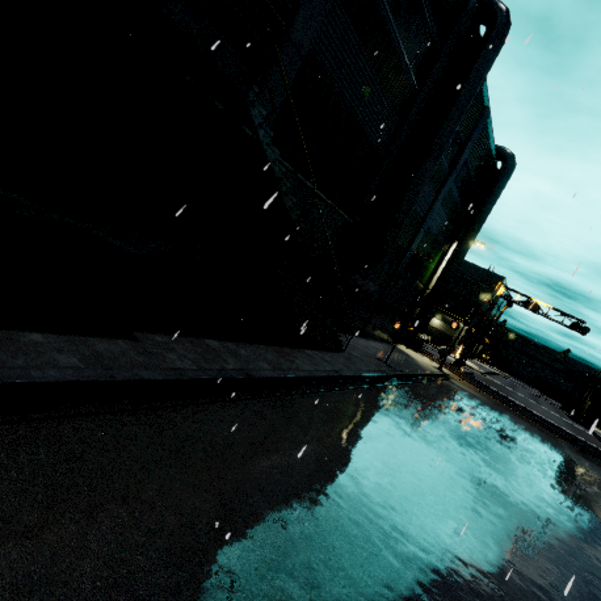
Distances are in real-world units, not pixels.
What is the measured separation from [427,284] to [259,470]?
28.3 meters

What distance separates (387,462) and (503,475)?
5.93 m

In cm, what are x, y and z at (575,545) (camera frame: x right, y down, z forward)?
(651, 583, 972)

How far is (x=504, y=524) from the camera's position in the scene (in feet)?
28.7

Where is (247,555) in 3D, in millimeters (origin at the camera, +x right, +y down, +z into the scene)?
(-555, 2686, 4283)

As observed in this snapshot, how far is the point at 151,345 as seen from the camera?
7712 millimetres

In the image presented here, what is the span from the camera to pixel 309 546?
4910mm

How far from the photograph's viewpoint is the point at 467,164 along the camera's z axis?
2661 cm

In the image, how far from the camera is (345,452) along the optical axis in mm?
8205

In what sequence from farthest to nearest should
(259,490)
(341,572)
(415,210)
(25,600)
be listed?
(415,210), (259,490), (341,572), (25,600)

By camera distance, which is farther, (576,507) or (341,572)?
(576,507)

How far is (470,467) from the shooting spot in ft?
37.8

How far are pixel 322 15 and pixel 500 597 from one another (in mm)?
13345

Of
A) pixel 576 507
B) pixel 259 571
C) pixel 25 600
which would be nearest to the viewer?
pixel 25 600

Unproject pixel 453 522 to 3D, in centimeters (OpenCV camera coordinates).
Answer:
(281, 411, 755)

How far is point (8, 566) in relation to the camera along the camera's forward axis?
9.90 ft

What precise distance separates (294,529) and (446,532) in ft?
11.3

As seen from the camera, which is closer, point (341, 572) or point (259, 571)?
point (259, 571)

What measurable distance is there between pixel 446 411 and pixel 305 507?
13909 millimetres

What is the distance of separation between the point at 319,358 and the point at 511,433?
43.3 feet

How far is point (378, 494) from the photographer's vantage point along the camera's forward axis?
282 inches

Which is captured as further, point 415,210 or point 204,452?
point 415,210

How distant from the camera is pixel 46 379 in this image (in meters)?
5.00
